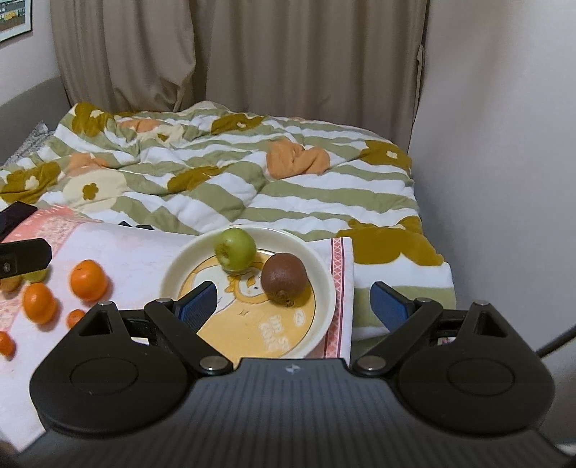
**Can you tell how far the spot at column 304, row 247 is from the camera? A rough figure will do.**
Looks like 33 cm.

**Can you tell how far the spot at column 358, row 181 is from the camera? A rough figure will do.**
Looks like 82 cm.

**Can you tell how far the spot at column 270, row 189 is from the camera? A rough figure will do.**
Looks like 81 cm.

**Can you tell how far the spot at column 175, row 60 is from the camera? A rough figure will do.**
Looks like 106 cm.

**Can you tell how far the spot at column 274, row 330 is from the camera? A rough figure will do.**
Looks like 28 cm.

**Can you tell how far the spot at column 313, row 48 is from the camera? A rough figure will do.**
Looks like 109 cm.

